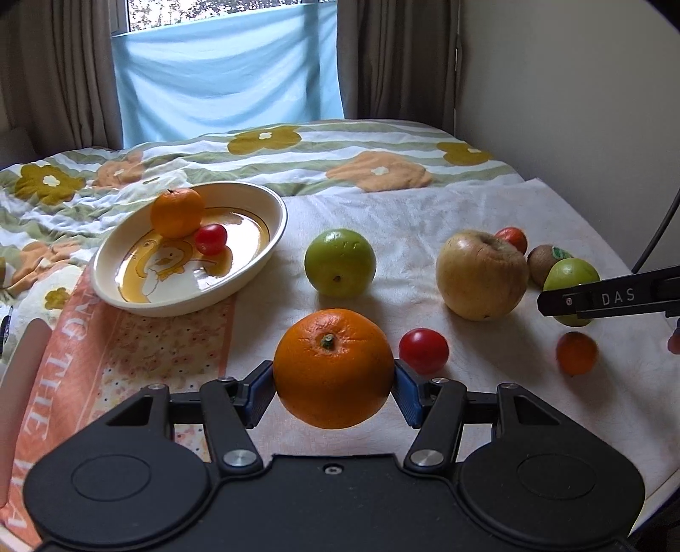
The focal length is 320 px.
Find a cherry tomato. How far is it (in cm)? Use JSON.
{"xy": [424, 350], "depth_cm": 19.0}
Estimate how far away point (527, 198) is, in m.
0.38
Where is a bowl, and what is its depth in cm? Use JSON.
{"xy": [190, 251], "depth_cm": 29.2}
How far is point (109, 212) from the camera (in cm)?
76.9
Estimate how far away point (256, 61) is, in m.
1.17
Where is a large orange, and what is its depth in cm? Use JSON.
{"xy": [334, 367], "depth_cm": 12.1}
